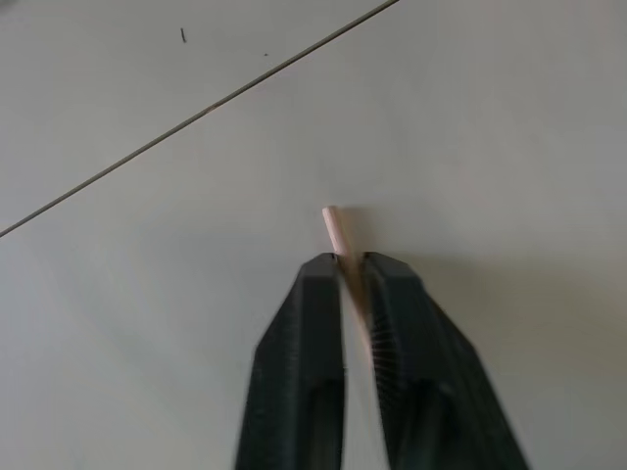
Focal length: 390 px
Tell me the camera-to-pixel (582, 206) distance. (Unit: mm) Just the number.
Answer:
104
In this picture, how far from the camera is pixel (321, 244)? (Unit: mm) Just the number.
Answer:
107
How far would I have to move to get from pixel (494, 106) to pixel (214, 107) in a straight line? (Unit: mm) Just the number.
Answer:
80
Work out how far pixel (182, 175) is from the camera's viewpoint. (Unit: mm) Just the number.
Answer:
114
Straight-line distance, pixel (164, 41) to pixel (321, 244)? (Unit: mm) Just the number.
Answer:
78
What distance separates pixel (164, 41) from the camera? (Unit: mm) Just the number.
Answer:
117
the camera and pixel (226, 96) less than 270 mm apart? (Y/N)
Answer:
Y
